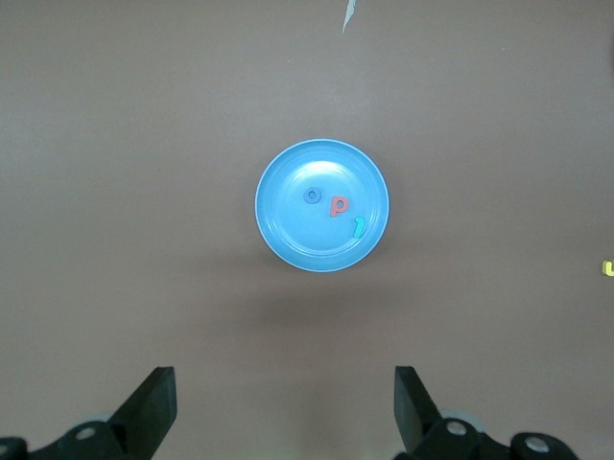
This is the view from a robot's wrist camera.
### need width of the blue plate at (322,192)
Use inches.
7.7

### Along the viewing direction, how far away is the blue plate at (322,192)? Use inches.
22.1

